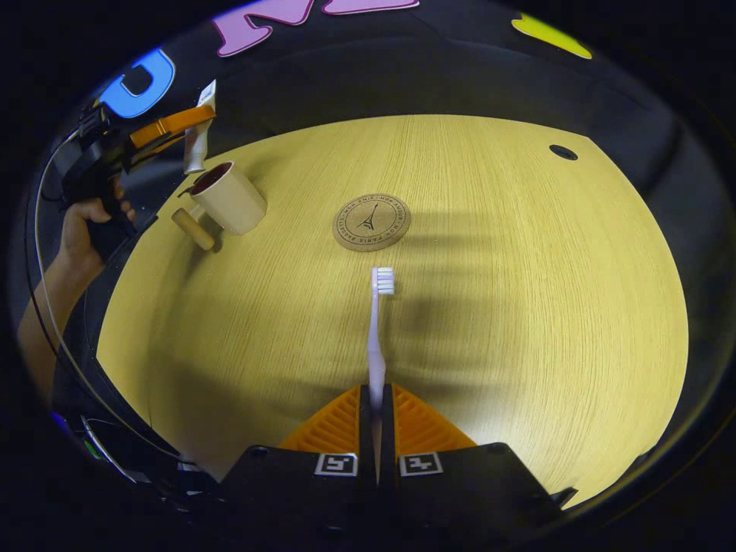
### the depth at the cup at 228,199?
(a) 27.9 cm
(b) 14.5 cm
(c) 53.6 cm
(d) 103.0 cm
(a)

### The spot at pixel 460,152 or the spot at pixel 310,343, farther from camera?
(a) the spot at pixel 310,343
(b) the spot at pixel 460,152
(b)

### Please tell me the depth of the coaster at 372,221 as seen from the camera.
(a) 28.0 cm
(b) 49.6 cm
(a)

